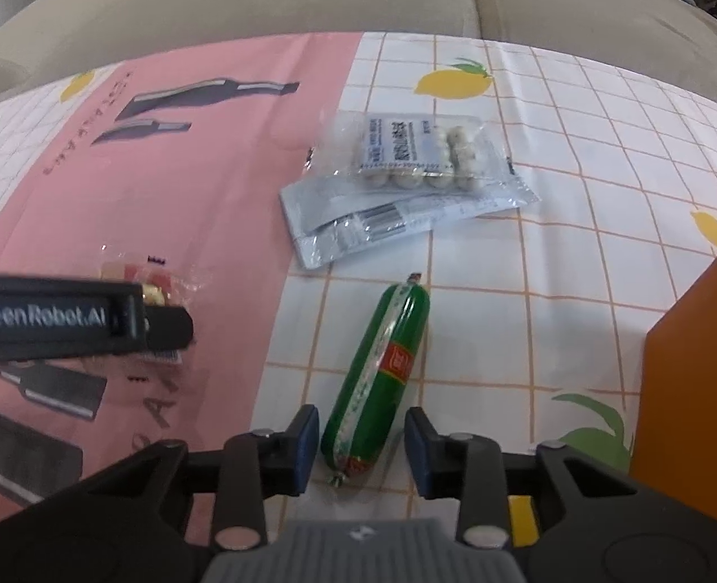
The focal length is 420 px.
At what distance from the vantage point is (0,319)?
0.064m

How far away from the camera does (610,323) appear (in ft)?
0.614

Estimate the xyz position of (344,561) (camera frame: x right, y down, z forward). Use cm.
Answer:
(-0.2, 3.5, 4.8)

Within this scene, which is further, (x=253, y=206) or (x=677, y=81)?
(x=677, y=81)

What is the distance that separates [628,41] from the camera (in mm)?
379

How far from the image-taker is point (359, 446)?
13.5 centimetres

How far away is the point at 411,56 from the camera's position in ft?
1.102

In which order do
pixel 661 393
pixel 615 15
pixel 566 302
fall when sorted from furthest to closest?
pixel 615 15, pixel 566 302, pixel 661 393

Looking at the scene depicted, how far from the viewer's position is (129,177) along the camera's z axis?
26.9 centimetres

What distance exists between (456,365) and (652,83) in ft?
1.321

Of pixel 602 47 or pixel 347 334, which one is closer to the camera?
pixel 347 334

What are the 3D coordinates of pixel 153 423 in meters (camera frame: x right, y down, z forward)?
(-0.096, 0.060, 0.173)

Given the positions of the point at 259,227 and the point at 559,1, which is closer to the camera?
the point at 259,227

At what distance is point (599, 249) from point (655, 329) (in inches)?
2.33

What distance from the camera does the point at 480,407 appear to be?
0.171 meters

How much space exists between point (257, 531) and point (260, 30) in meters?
0.494

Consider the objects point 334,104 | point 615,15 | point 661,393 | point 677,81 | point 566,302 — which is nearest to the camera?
point 661,393

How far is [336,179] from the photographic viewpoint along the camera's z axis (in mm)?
227

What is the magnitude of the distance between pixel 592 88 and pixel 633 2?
0.396 m

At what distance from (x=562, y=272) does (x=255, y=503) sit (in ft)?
0.635

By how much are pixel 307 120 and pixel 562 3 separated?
1.442ft

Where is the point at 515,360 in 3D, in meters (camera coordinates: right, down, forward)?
(0.071, 0.031, 0.181)

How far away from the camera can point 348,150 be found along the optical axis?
10.22 inches
